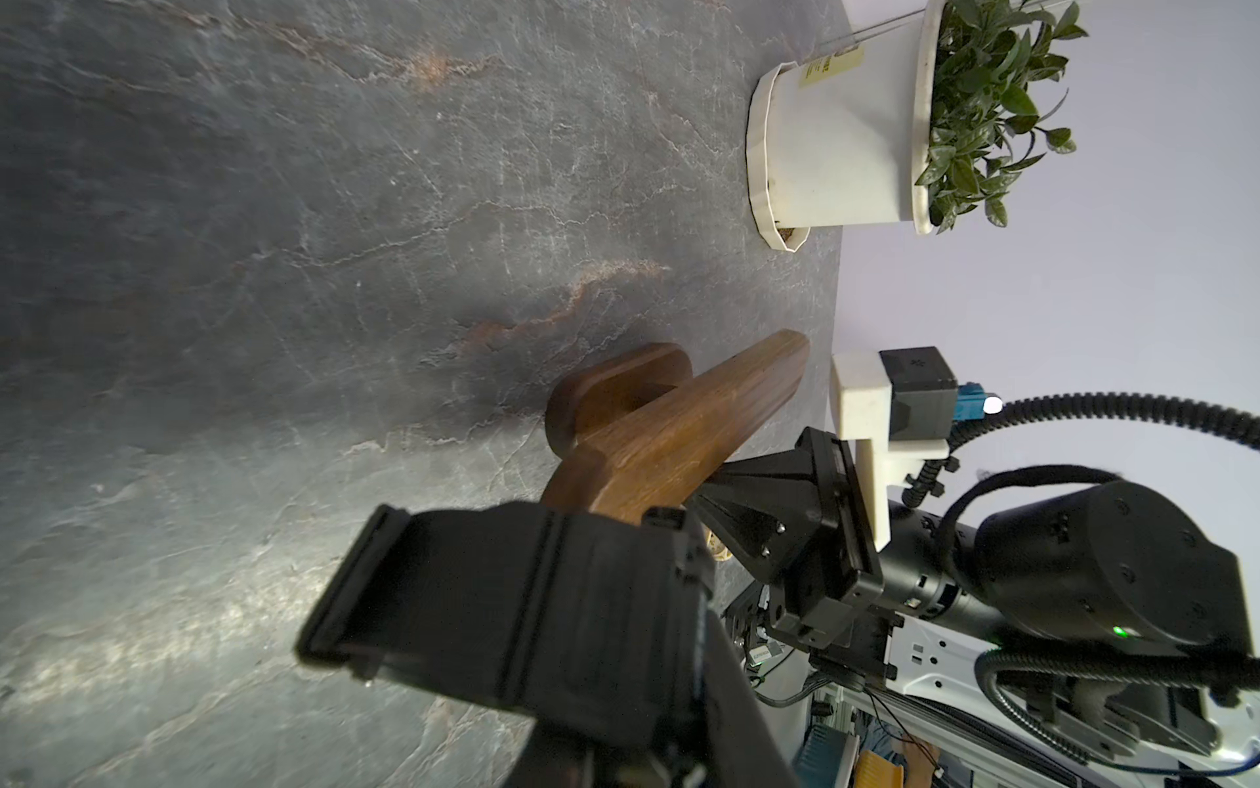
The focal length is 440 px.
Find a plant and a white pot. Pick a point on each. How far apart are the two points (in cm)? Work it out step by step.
Plant: at (991, 58), depth ≈ 29.6 cm
White pot: at (842, 113), depth ≈ 35.8 cm
Offset across the image ≈ 7.2 cm
Depth offset = 35.8 - 29.6 = 6.2 cm
Distance = √(offset across the image² + depth offset²) = √(7.2² + 6.2²) = 9.5 cm
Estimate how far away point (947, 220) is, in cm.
35.0
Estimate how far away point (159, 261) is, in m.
0.12
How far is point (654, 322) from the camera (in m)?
0.32
